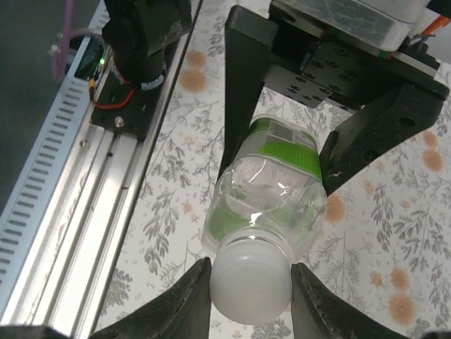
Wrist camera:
Looking at the gripper camera image, is the bottle wider than 2 centimeters? (yes/no)

yes

To reach the bottle, which vertical direction in the picture must the pale round cap at (251,279) travel?

up

